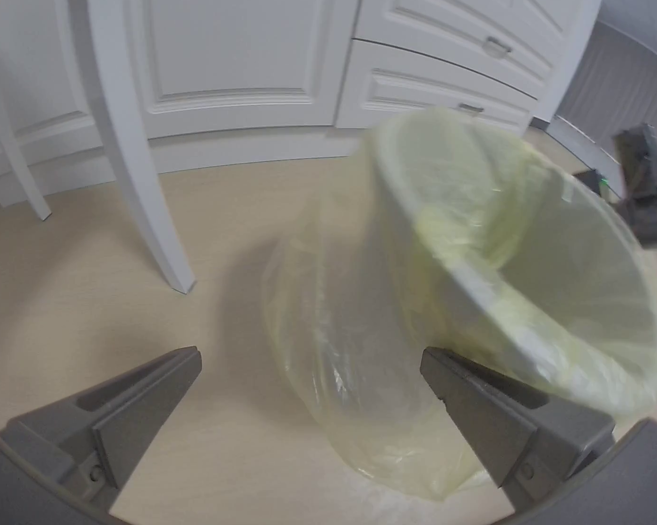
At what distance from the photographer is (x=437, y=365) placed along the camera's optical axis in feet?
0.286

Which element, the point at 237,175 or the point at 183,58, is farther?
the point at 237,175

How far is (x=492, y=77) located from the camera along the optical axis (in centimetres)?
46.8

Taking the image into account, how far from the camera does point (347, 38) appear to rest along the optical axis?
318mm

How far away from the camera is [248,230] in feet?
1.216

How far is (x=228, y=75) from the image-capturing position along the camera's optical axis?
310mm

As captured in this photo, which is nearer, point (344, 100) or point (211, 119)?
point (211, 119)

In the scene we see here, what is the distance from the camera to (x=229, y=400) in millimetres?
231

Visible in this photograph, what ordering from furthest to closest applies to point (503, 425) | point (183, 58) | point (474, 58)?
point (474, 58)
point (183, 58)
point (503, 425)

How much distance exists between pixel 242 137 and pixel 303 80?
0.160 meters

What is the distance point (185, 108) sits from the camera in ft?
1.067

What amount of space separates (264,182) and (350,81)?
10.24 inches

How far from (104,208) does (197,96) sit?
265 millimetres

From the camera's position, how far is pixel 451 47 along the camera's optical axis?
1.233ft

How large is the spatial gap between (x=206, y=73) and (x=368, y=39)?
29.2 cm

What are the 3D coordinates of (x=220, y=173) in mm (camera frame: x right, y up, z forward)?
(-218, 176, 442)

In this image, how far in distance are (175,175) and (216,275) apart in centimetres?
26.6

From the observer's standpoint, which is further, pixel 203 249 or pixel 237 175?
pixel 237 175

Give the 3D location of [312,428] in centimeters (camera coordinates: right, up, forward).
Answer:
(-1.4, -17.5, 23.2)

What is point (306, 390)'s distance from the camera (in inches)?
10.01

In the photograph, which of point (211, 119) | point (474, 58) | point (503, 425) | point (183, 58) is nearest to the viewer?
point (503, 425)

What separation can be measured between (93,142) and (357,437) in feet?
1.925

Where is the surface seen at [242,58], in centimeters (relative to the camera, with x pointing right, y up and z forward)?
(-13.5, 32.3, 29.5)
